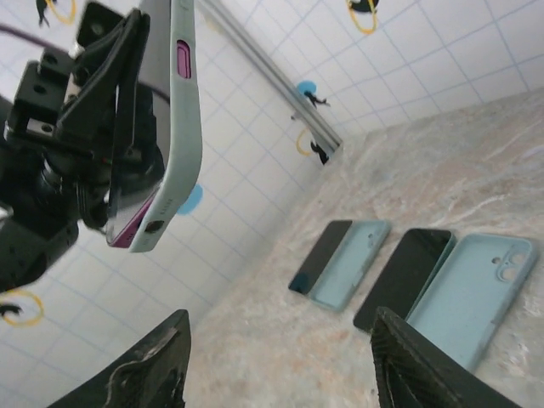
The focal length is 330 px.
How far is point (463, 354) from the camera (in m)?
0.282
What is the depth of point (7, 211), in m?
0.272
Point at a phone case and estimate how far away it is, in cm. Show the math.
Pixel: (460, 312)
Edges: (440, 272), (507, 310)
Size in pixels = √((507 − 440)² + (310 − 272)²) = 77 px
Actual size ≈ 7.3 cm
Distance = focal length × actual size / size in pixels = 330 × 7.3 / 77 = 31.3 cm
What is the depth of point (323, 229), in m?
0.619
